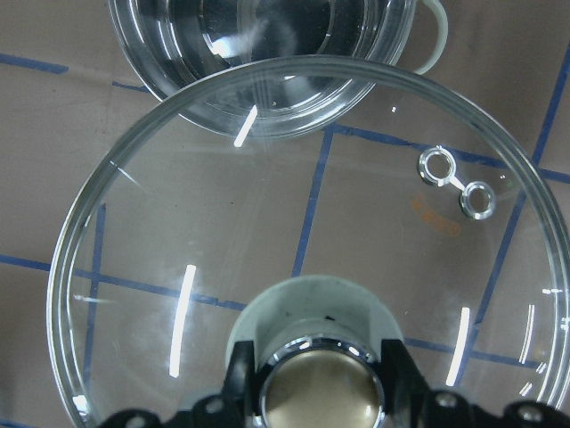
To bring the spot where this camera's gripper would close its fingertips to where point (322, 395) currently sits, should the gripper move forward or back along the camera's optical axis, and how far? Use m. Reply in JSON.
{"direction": "back", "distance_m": 0.026}

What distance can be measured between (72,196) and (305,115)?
1.048 feet

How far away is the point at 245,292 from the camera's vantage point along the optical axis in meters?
0.499

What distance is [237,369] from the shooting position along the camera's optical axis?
13.2 cm

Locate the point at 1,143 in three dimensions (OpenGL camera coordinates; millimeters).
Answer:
(-336, 83, -485)

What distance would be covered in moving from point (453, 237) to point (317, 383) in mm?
407

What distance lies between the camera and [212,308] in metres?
0.499

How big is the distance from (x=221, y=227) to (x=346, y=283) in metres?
0.335

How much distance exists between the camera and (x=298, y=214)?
0.493 metres

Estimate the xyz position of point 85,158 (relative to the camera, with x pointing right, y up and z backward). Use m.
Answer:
(-0.236, 0.066, -0.487)

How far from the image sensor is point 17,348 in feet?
1.786

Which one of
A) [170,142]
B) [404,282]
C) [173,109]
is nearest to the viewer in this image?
[173,109]

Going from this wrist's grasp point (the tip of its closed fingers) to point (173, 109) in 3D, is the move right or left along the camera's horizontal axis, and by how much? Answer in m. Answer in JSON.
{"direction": "left", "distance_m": 0.062}

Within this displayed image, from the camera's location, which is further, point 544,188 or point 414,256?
point 414,256

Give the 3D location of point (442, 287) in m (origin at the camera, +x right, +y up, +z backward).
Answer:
(0.190, -0.090, -0.508)

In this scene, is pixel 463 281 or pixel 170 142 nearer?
pixel 170 142

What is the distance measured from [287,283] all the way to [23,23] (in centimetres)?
47.7

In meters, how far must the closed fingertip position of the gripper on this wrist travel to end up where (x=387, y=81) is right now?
0.123

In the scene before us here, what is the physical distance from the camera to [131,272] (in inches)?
19.06

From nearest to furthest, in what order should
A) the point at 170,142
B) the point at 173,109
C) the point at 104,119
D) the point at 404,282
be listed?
the point at 173,109 < the point at 170,142 < the point at 104,119 < the point at 404,282

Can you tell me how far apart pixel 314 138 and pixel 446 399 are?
1.270 ft

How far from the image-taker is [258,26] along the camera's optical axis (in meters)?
0.419

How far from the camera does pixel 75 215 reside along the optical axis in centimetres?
18.6

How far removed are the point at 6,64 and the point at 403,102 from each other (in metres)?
0.450

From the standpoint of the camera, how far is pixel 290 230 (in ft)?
1.632

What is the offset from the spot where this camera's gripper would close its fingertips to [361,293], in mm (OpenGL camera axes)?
(17, 27, -1)
